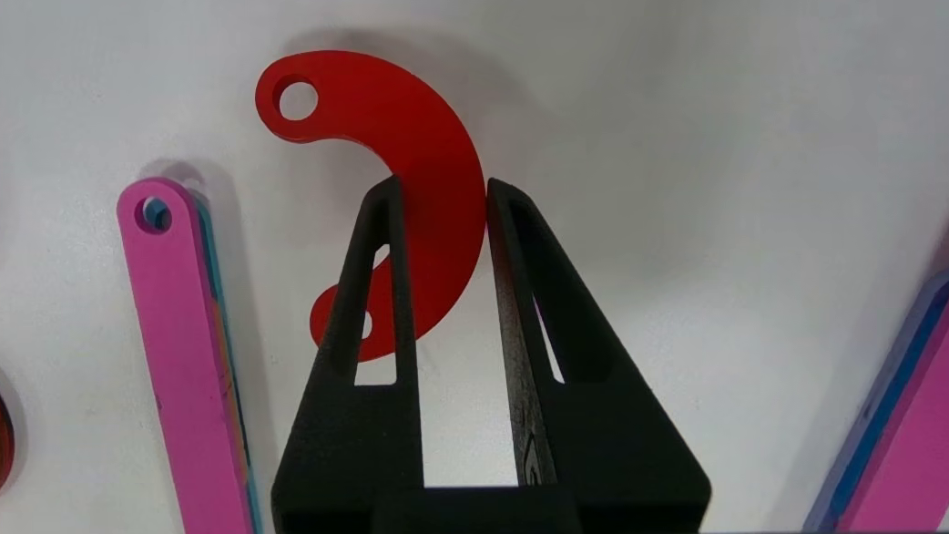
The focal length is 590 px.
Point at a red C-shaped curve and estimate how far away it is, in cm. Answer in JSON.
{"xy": [380, 110], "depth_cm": 12.8}
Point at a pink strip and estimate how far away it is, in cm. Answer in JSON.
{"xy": [166, 253], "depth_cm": 15.0}
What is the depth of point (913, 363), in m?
0.14
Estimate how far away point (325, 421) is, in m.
0.07
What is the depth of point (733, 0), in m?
0.13
